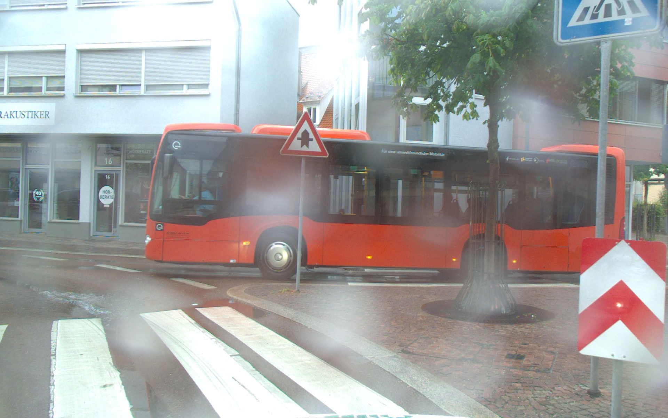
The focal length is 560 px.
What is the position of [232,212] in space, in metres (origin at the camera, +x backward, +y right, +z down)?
(-11.28, -2.14, 0.13)

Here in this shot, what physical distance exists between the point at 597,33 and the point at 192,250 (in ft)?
28.1

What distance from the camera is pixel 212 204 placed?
11341 mm

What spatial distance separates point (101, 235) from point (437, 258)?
12344 mm

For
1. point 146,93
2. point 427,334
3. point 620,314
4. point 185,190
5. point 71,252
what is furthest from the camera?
point 146,93

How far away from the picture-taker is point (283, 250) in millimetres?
11432

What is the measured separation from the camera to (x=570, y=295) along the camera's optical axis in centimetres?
373

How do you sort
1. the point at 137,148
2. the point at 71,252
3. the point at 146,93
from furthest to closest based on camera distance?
the point at 137,148 → the point at 146,93 → the point at 71,252

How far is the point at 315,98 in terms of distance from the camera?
31785 mm

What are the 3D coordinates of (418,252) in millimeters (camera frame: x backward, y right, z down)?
(-11906, 1670, 950)

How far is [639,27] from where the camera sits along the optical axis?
4351 millimetres

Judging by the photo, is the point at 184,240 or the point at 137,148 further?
the point at 137,148

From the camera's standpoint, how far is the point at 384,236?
11800 millimetres

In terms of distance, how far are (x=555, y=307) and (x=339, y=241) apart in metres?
8.02

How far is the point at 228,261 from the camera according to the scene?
11245 mm

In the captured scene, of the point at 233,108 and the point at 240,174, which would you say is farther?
the point at 233,108

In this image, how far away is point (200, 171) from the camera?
1115 centimetres

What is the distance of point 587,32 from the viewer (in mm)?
4574

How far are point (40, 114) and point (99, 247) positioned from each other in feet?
15.1

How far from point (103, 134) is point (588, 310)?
17267 mm

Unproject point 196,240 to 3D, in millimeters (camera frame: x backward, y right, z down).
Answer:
(-11149, -2838, 652)

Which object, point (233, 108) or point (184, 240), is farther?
point (233, 108)

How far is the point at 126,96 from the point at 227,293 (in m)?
10.6
